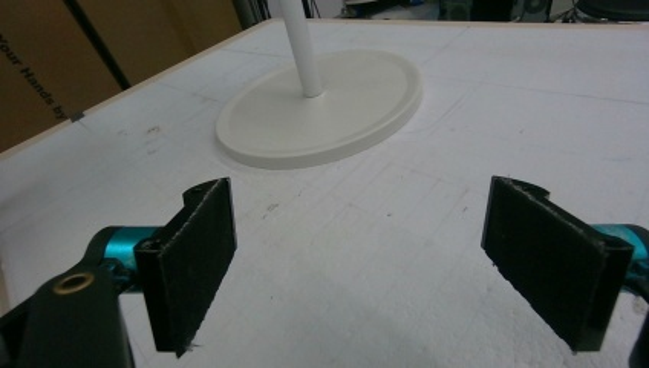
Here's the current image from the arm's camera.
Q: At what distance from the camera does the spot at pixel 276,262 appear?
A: approx. 7.8 in
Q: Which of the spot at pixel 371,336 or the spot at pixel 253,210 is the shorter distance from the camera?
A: the spot at pixel 371,336
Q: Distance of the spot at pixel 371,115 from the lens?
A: approx. 11.0 in
